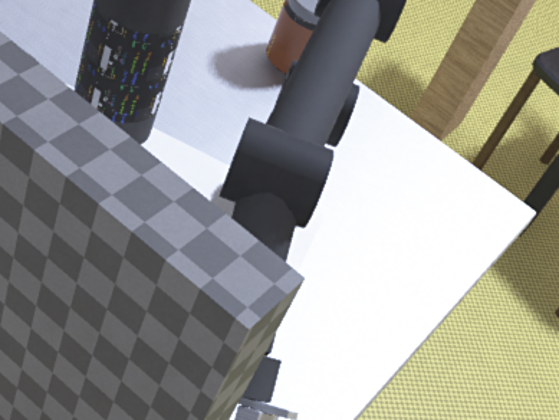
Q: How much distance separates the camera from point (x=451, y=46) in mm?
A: That's 2494 millimetres.
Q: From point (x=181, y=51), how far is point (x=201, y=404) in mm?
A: approx 1006 millimetres
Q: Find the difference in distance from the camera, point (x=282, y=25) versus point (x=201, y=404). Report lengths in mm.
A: It's 970 millimetres farther away.
